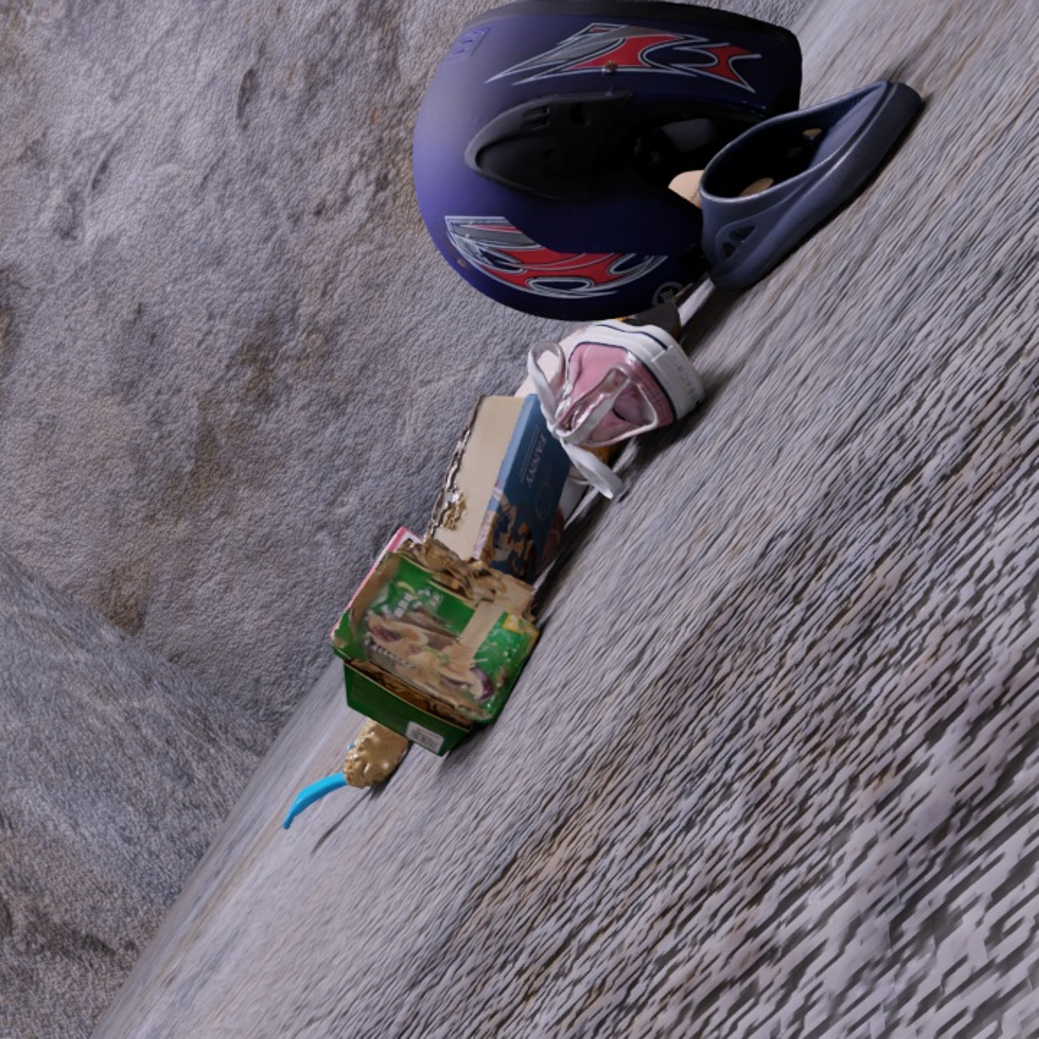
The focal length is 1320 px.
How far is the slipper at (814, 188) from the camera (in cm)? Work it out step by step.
Edge pixels: (709, 278), (916, 91)
Real span across the line of sight ≈ 19.7 cm
Apparent span = √((916 − 709)² + (278 − 91)²) = 279 px
Depth = focal length × real span / apparent span = 1320 × 19.7 / 279 = 93.2 cm
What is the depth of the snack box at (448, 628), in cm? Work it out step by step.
Edge pixels: (477, 561), (389, 729)
Real span across the line of sight ≈ 12.9 cm
Apparent span = √((477 − 389)² + (729 − 561)²) = 190 px
Depth = focal length × real span / apparent span = 1320 × 12.9 / 190 = 89.6 cm
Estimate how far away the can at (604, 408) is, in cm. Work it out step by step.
Edge pixels: (606, 341), (593, 485)
Real span across the line of sight ≈ 12.2 cm
Apparent span = √((606 − 593)² + (485 − 341)²) = 145 px
Depth = focal length × real span / apparent span = 1320 × 12.2 / 145 = 111.1 cm
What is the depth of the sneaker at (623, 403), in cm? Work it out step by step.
Edge pixels: (533, 346), (623, 489)
Real span across the line of sight ≈ 12.2 cm
Apparent span = √((623 − 533)² + (489 − 346)²) = 169 px
Depth = focal length × real span / apparent span = 1320 × 12.2 / 169 = 95.3 cm
